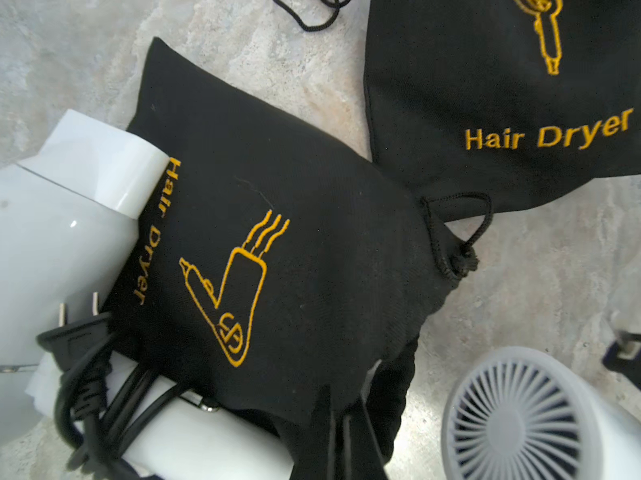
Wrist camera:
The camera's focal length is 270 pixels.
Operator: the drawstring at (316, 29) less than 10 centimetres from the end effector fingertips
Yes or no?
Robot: No.
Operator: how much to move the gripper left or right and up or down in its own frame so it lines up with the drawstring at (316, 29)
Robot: 1.8 centimetres left, 13.2 centimetres up.
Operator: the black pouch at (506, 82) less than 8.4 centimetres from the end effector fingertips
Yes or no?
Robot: No.
